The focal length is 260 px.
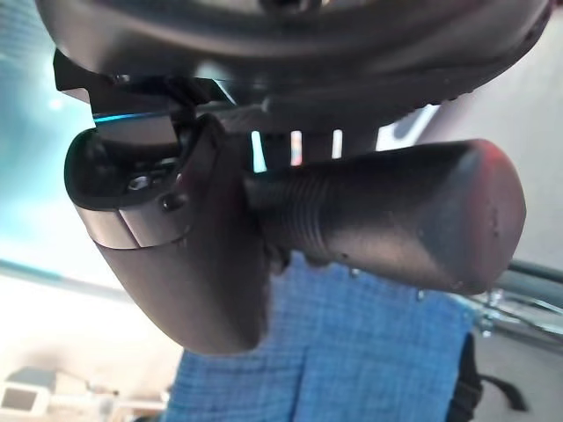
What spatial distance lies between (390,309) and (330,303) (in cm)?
7.9

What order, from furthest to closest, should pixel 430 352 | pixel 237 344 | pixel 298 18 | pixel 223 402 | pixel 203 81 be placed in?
pixel 430 352 → pixel 223 402 → pixel 237 344 → pixel 203 81 → pixel 298 18

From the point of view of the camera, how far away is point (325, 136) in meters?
0.094

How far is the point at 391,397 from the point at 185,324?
9.81 inches

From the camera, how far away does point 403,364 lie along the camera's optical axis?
0.853 ft

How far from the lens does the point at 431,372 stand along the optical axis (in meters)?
0.281

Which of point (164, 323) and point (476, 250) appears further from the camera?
point (164, 323)

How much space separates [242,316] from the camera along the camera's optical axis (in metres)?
0.084

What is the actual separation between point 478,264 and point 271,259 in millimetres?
58

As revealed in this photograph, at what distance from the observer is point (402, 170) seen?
62 millimetres

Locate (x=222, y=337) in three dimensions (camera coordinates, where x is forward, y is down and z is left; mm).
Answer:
(83, 37, 18)

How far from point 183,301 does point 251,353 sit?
0.120 m

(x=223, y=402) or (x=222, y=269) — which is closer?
(x=222, y=269)

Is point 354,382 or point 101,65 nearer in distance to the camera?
point 101,65

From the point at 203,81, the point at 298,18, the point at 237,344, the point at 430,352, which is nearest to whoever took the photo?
the point at 298,18

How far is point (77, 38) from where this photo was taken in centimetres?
4.2

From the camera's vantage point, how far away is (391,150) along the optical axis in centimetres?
6.9

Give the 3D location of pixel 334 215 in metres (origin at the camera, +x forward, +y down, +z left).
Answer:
(0.070, -0.001, -0.014)

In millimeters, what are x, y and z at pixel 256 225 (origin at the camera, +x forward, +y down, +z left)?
(84, 2, 8)

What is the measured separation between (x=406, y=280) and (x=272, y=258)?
0.143 feet

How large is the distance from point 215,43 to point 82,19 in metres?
0.020

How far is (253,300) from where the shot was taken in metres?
0.086

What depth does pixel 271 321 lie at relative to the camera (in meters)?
0.189
